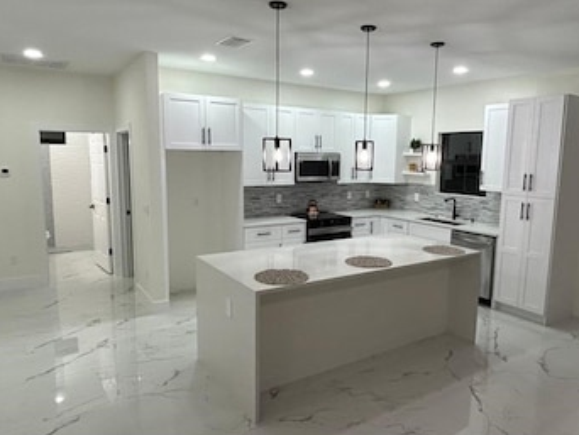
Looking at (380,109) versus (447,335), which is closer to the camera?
(447,335)

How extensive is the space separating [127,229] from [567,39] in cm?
562

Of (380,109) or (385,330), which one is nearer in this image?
(385,330)

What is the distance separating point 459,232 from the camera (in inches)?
214

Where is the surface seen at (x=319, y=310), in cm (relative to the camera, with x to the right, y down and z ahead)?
(24, 73, 356)

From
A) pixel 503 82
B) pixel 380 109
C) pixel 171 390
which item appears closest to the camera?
pixel 171 390

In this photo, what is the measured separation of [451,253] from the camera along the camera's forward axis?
389cm

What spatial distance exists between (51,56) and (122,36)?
138 centimetres

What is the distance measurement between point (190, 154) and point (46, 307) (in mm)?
2379

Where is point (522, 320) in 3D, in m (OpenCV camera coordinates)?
(2.55, 1.13, 4.79)

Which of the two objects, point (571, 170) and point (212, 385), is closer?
point (212, 385)

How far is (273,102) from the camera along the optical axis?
19.8 ft

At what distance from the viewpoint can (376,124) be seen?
21.6 ft

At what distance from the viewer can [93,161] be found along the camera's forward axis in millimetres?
7514

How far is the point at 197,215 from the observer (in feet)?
19.6

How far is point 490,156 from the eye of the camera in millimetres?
5263

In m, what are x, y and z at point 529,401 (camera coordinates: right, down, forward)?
(1.73, 1.33, 3.17)

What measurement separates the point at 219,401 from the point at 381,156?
4.47m

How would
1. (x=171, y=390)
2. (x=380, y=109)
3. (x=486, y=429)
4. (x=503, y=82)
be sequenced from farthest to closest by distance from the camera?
(x=380, y=109) > (x=503, y=82) > (x=171, y=390) > (x=486, y=429)

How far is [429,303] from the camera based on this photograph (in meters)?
4.21

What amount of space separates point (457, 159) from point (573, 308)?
2.30 m

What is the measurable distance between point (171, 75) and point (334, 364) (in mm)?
3765

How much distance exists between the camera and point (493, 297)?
5.18 meters
